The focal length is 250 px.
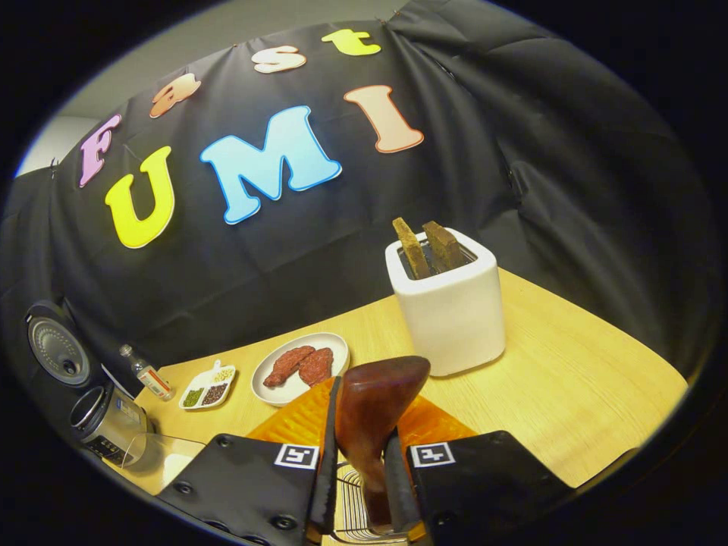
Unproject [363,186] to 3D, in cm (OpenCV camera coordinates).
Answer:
(0.0, -26.9, 62.9)

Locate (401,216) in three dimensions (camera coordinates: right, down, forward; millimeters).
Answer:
(108, -183, 670)

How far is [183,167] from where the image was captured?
1.634ft

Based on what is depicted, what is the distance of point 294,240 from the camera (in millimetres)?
623

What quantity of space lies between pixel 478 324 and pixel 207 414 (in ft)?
1.715

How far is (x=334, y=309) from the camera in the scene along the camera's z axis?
0.691 meters

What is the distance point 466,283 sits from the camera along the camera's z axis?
0.240 m

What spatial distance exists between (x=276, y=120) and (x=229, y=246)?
43.5cm

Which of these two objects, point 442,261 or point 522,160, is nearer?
point 442,261

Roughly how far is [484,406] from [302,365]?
0.318 m

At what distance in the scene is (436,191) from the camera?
26.56 inches

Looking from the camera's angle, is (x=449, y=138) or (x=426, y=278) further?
(x=449, y=138)

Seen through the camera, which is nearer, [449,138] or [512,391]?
[512,391]

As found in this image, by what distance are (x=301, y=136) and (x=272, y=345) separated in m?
0.645

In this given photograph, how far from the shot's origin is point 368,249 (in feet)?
2.199

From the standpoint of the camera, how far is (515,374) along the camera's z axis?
9.88 inches

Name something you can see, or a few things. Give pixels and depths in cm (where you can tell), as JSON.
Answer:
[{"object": "white toaster", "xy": [451, 307], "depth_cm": 24.9}, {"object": "bottle", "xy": [145, 373]}, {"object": "metal pot", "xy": [105, 421]}, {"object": "wire chopstick holder", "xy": [351, 509]}, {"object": "dark wooden spoon", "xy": [377, 394], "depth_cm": 6.9}]

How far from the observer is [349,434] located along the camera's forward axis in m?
0.073
